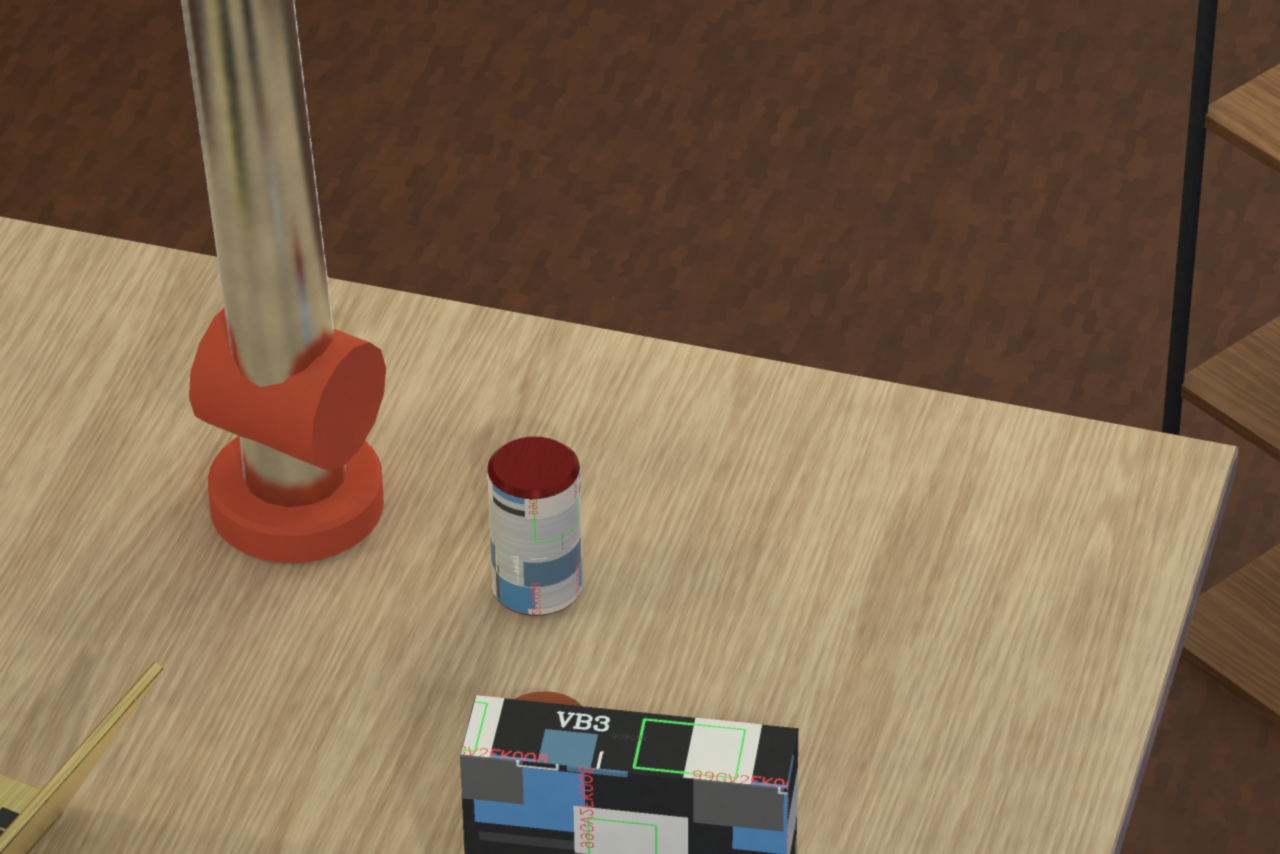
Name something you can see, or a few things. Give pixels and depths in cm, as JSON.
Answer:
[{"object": "can", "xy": [535, 525], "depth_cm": 332.5}]

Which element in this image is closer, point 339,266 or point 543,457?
point 543,457

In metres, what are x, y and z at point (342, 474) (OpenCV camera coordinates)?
(-0.219, 0.035, 3.442)

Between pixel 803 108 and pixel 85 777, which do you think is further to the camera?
pixel 803 108

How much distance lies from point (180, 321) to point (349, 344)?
32.4 centimetres

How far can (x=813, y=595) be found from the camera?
340.2cm

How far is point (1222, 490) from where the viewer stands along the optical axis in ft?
11.43

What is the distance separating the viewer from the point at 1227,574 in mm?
4416

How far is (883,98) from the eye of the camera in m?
4.98

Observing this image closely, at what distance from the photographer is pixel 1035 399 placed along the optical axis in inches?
181.47

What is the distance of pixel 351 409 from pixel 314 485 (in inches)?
2.87

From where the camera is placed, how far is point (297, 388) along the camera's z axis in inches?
131.52

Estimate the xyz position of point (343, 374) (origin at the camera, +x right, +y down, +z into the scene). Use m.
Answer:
(-0.212, -0.038, 3.353)

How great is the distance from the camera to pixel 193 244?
4.80 m

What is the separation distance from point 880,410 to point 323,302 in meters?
0.47

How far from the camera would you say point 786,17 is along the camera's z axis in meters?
5.09

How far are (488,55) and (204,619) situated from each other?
5.741ft

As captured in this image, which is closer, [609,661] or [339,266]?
[609,661]
